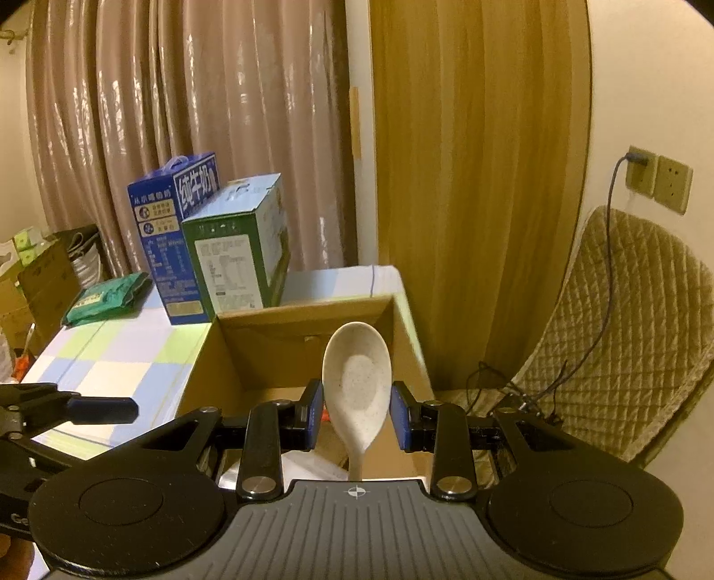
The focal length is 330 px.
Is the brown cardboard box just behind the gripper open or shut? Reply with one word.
Open
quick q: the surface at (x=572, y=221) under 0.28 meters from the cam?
no
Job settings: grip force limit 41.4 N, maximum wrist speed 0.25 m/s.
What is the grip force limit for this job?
The grip force limit is 41.4 N.
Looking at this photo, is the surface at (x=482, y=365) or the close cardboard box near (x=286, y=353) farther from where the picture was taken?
the surface at (x=482, y=365)
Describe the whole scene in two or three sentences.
A black two-jaw gripper holds a pale spoon upright in front of a cardboard box in a room. Behind it, a table with a checked cloth has cartons and a packet on it, with shiny curtains at the back. On the right are a wood-look panel, a quilted covering and a cable plugged into a wall socket.
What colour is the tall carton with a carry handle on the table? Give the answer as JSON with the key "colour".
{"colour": "blue"}
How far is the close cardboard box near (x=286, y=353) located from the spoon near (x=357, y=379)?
0.273 meters
